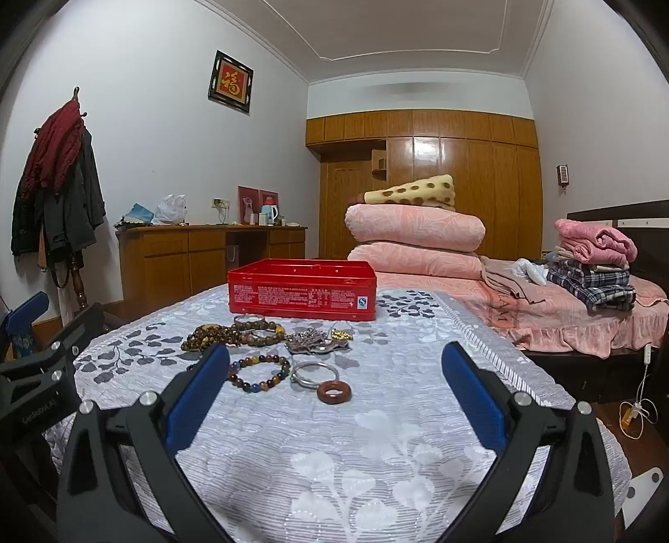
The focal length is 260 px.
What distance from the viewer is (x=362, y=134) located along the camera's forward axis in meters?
3.42

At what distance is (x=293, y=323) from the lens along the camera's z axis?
374 millimetres

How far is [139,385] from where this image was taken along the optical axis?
0.559 ft

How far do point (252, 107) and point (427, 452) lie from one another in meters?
3.38

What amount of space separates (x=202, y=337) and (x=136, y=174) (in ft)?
6.58

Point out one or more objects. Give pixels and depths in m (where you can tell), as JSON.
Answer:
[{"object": "coat rack", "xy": [57, 182]}, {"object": "grey leaf-patterned cloth", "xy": [334, 452], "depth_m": 0.134}, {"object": "silver bangle", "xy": [314, 373]}, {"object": "open red tin box", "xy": [301, 290], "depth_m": 0.390}, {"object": "multicoloured bead bracelet", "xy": [260, 373]}, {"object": "brown ring", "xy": [334, 392]}]

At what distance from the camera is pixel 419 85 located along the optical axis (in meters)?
3.02

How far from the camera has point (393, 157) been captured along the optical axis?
331.6 centimetres

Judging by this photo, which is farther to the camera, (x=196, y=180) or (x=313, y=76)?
(x=313, y=76)

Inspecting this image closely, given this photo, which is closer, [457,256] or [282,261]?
[282,261]

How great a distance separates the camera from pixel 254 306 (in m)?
0.40

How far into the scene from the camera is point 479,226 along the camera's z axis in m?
0.98

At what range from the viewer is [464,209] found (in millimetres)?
3060

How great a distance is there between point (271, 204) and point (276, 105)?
4.705 feet

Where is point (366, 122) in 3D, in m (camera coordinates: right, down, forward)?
(0.478, -2.221, 3.373)

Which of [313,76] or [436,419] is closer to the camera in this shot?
[436,419]

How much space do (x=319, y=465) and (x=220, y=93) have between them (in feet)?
9.88

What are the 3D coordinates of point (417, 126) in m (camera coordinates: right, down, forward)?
(1.171, -2.065, 3.117)
